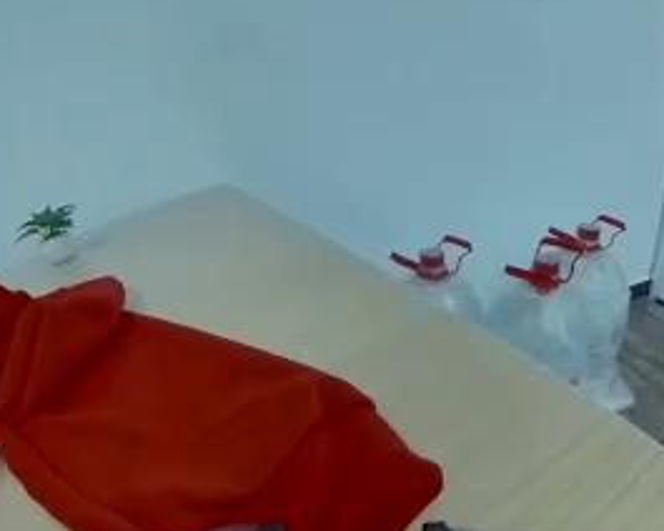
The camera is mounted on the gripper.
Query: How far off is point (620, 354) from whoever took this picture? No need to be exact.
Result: 111 centimetres
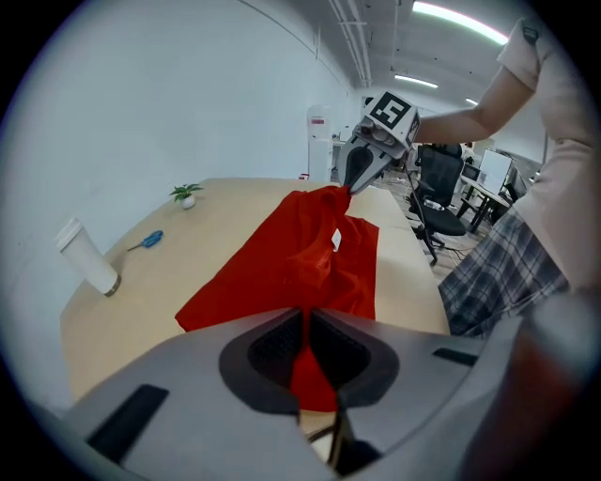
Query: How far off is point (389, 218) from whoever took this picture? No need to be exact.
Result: 37 centimetres
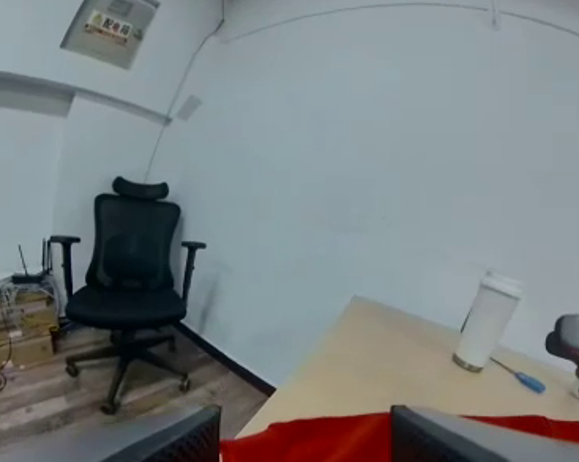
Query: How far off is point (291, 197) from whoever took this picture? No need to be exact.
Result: 111 centimetres
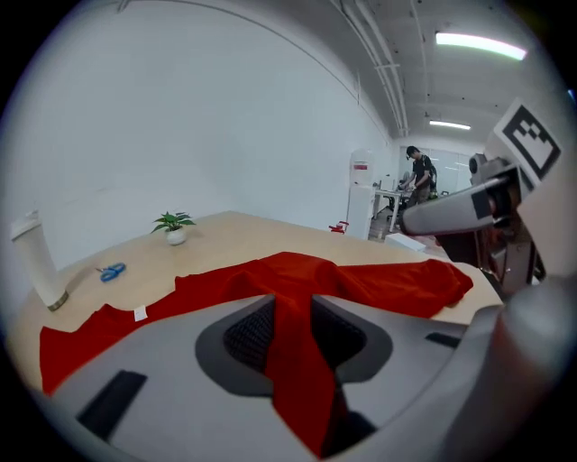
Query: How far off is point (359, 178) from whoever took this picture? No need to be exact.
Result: 162 centimetres
